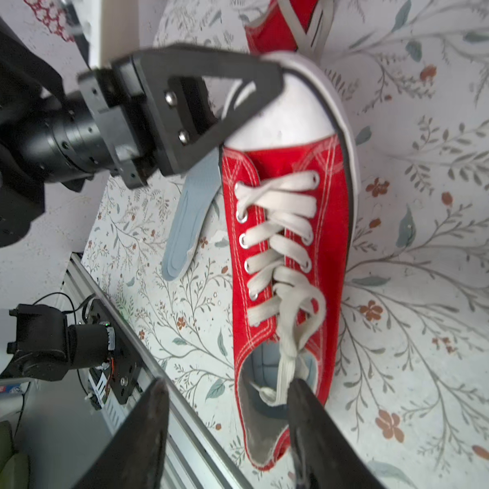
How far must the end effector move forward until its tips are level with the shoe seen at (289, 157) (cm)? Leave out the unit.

11.0

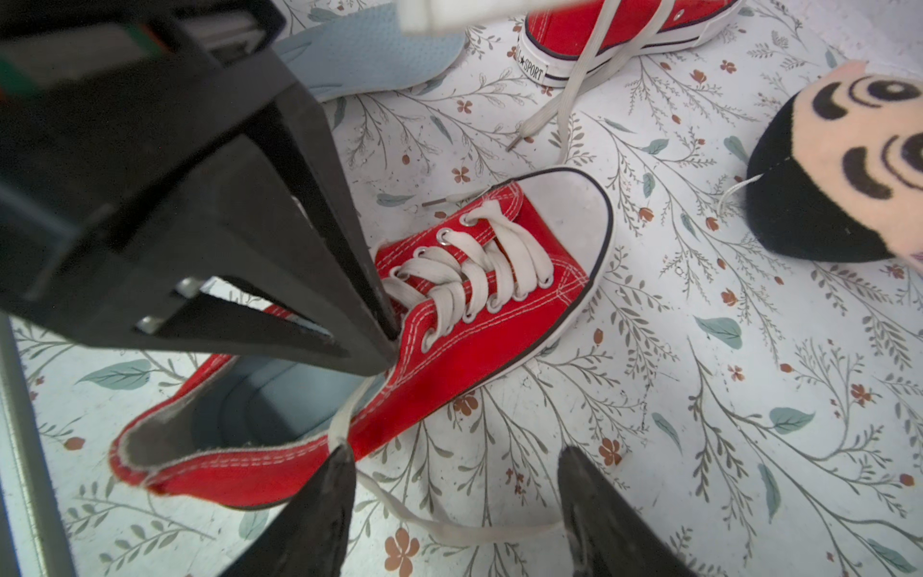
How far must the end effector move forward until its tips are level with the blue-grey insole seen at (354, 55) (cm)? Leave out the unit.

24.7

